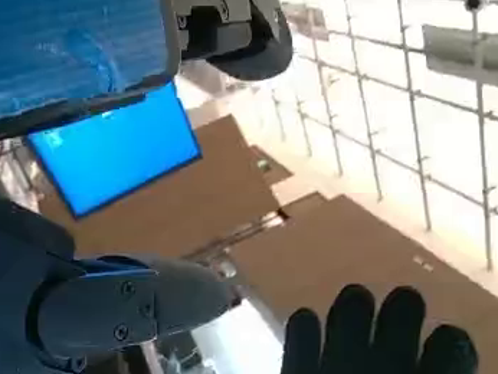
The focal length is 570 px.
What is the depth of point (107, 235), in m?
3.463
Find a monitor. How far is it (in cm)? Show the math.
Pixel: (101, 157)
Endpoints: (51, 178), (187, 119)
Size in pixels = √((187 − 51)² + (178 − 119)²) = 148 px
Physical size ≈ 36.4 cm
Depth = focal length × physical size ÷ size in pixels = 570 × 36.4 ÷ 148 = 140.2 cm
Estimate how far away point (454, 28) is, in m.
3.232
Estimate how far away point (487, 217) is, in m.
3.525
